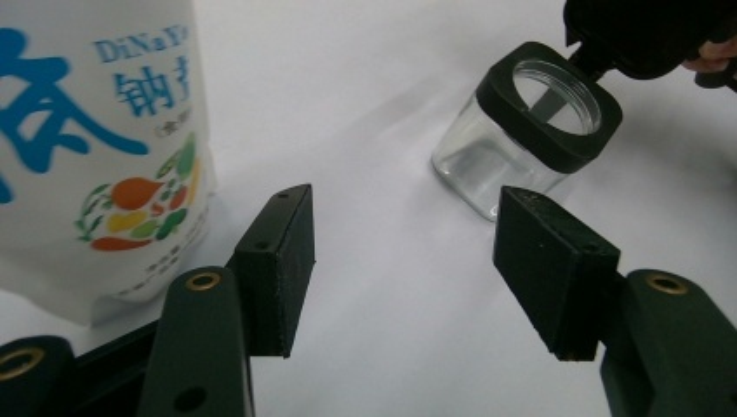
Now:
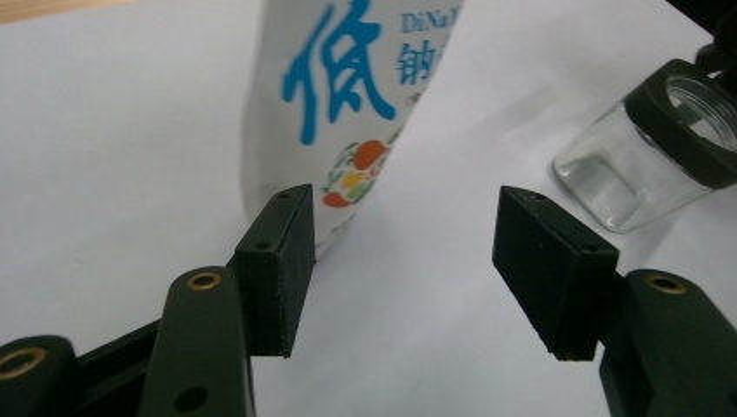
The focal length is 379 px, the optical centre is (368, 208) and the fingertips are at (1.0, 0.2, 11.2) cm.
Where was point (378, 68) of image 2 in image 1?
[90, 104]
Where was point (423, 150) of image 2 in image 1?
[285, 160]
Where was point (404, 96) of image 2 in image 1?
[149, 128]
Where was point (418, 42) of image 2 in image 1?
[134, 70]
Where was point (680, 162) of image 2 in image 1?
[533, 151]
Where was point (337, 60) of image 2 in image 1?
[6, 105]
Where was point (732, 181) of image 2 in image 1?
[580, 166]
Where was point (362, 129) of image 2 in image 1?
[106, 170]
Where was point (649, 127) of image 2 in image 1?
[500, 119]
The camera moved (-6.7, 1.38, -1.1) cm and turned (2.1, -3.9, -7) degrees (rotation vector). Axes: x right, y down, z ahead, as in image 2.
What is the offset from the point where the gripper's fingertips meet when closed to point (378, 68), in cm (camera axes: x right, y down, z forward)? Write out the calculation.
In image 1: (90, 104)
Lens distortion: small
With the camera's turn undone = (90, 104) rotated by (-2.1, 3.9, 7) degrees = (143, 93)
Parallax in x = 143 - 378 = -235 px
Pixels from centre = 143 - 368 = -225 px
Depth = (focal length * move right - pixels from centre * move ahead) / parallax = (379 * (-6.7) - (-225) * (-1.1)) / (-235) = (-2539.3 - 247.5) / (-235) = -2786.8 / (-235) = 11.9 cm
Right of the camera = (x - centre x) * depth / focal length = (378 - 368) * 11.9 / 379 = 0.3 cm
Down from the camera = (y - centre y) * depth / focal length = (68 - 208) * 11.9 / 379 = -4.4 cm
Offset = (right, down, depth) - fingertips = (0.3, -4.4, 11.9) - (1.0, 0.2, 11.2) = (-0.7, -4.6, 0.7) cm
Would the fingertips close on that exact spot? no
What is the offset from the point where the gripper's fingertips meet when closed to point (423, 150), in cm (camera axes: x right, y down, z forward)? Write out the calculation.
In image 1: (285, 160)
Lens distortion: small
With the camera's turn undone = (285, 160) rotated by (-2.1, 3.9, 7) degrees = (317, 166)
Parallax in x = 317 - 423 = -106 px
Pixels from centre = 317 - 368 = -51 px
Depth = (focal length * move right - pixels from centre * move ahead) / parallax = (379 * (-6.7) - (-51) * (-1.1)) / (-106) = (-2539.3 - 56.1) / (-106) = -2595.4 / (-106) = 24.5 cm
Right of the camera = (x - centre x) * depth / focal length = (423 - 368) * 24.5 / 379 = 3.6 cm
Down from the camera = (y - centre y) * depth / focal length = (150 - 208) * 24.5 / 379 = -3.7 cm
Offset = (right, down, depth) - fingertips = (3.6, -3.7, 24.5) - (1.0, 0.2, 11.2) = (2.6, -3.9, 13.3) cm
Would the fingertips close on that exact spot? no
